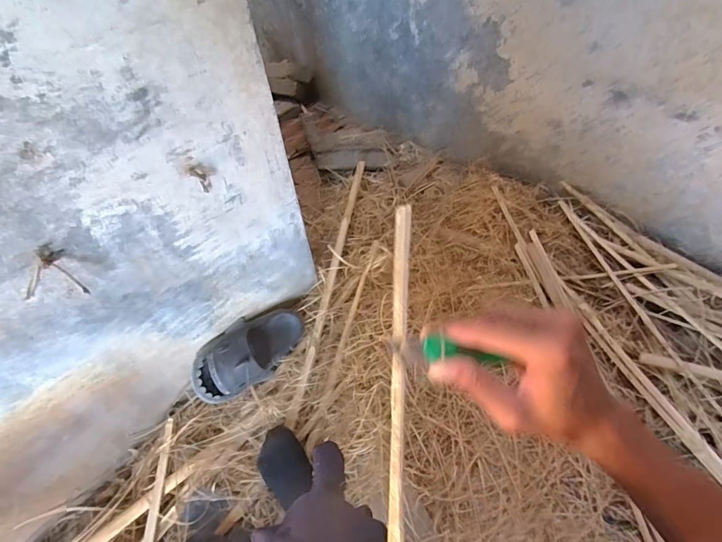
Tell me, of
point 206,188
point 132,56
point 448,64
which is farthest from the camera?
point 448,64

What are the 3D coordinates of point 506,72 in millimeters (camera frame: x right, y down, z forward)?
(404, -551, 1151)

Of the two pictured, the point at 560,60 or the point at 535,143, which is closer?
the point at 560,60

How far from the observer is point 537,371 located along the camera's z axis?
273 mm

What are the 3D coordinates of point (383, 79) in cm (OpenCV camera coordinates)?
(7.9, -67.0, 145.4)

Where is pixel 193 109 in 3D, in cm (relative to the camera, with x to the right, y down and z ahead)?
(-25.3, -24.3, 62.6)

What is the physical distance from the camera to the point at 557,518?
75.4cm

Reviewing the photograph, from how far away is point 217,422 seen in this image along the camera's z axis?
933 mm

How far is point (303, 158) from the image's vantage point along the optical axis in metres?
1.56

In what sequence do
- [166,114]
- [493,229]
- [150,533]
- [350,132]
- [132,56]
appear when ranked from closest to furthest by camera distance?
1. [132,56]
2. [166,114]
3. [150,533]
4. [493,229]
5. [350,132]

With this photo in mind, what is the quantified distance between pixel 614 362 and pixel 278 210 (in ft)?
2.60

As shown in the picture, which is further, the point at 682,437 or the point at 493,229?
the point at 493,229

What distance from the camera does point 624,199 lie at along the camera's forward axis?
3.673 feet

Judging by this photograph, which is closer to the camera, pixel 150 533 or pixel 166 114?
pixel 166 114

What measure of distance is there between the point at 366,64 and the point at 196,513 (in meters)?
1.42

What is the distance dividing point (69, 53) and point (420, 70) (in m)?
1.08

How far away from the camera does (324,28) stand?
1.53 m

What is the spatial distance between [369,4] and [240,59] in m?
0.90

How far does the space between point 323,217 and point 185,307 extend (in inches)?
21.77

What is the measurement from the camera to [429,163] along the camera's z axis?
1.46m

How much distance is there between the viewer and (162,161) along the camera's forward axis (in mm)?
633

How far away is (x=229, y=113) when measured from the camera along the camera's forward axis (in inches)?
26.44

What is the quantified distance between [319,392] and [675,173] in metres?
1.02
